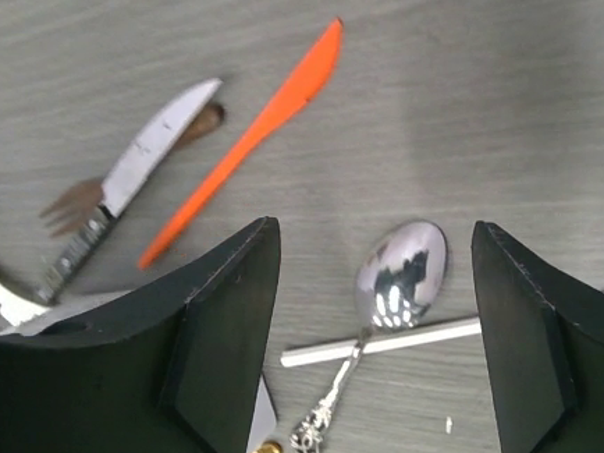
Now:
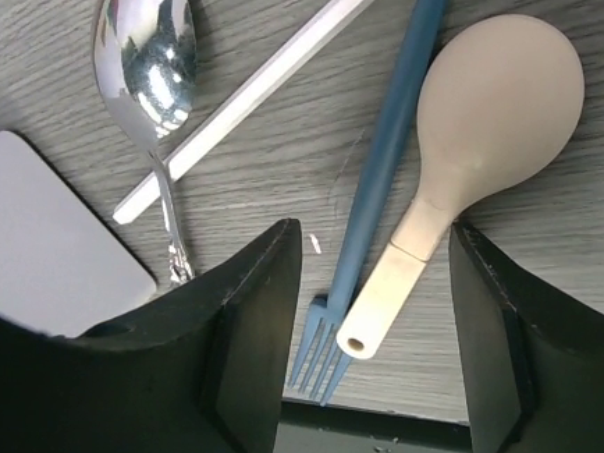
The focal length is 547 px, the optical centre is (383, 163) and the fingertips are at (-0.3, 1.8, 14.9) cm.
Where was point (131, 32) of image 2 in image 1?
[391, 263]
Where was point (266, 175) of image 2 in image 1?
[435, 369]
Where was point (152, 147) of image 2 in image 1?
[368, 330]
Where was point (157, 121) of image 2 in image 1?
[381, 314]
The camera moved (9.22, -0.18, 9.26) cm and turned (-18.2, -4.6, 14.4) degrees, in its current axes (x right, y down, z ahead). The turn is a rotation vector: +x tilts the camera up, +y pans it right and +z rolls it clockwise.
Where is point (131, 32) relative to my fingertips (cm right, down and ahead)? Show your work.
Match in image 1: (391, 263)
Lens distortion: small
Corrected for the turn = (391, 263) rotated by (18.2, 4.6, -14.4) degrees = (438, 79)
Parallax in x = 438 - 131 = 307 px
Pixels from centre = 438 - 383 = 55 px
Depth = (focal length * move right - pixels from centre * move ahead) / parallax = (547 * 9.22 - 55 * 9.26) / 307 = (5043.34 - 509.3) / 307 = 4534.04 / 307 = 14.8 cm
Right of the camera = (x - centre x) * depth / focal length = (131 - 383) * 14.8 / 547 = -6.8 cm
Down from the camera = (y - centre y) * depth / focal length = (32 - 163) * 14.8 / 547 = -3.5 cm
From the fingertips = (right, down, depth) - fingertips = (-6.8, -3.5, 14.8) - (-0.3, 1.8, 14.9) = (-6.5, -5.3, -0.1) cm
Would closing now pinch that exact spot? no
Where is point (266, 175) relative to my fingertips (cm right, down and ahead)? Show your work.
Match in image 1: (435, 369)
Lens distortion: small
Corrected for the turn = (435, 369) rotated by (18.2, 4.6, -14.4) degrees = (502, 166)
Parallax in x = 502 - 266 = 236 px
Pixels from centre = 502 - 383 = 119 px
Depth = (focal length * move right - pixels from centre * move ahead) / parallax = (547 * 9.22 - 119 * 9.26) / 236 = (5043.34 - 1101.94) / 236 = 3941.4 / 236 = 16.7 cm
Right of the camera = (x - centre x) * depth / focal length = (266 - 383) * 16.7 / 547 = -3.6 cm
Down from the camera = (y - centre y) * depth / focal length = (175 - 163) * 16.7 / 547 = 0.4 cm
From the fingertips = (right, down, depth) - fingertips = (-3.6, 0.4, 16.7) - (-0.3, 1.8, 14.9) = (-3.3, -1.4, 1.8) cm
Would closing now pinch that exact spot? no
